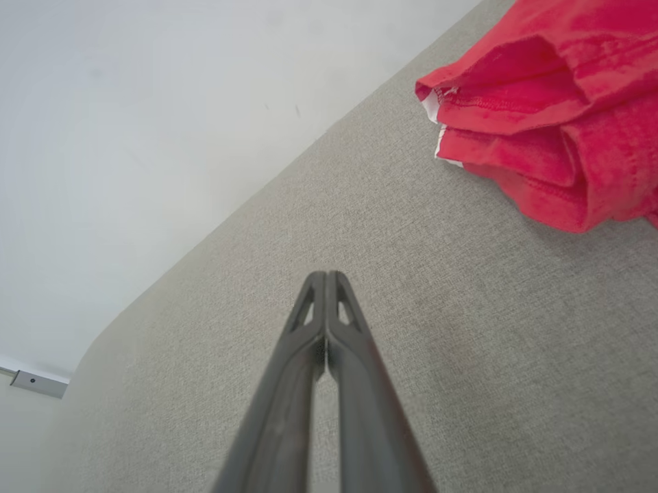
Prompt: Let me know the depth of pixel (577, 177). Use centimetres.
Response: 11.6

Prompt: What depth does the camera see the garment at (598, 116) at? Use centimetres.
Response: 10.1

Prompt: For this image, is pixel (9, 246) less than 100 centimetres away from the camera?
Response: Yes.

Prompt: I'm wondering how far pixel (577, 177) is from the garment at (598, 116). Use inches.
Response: 0.9

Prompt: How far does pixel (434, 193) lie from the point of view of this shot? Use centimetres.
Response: 21.5

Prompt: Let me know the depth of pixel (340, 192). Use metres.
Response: 0.288

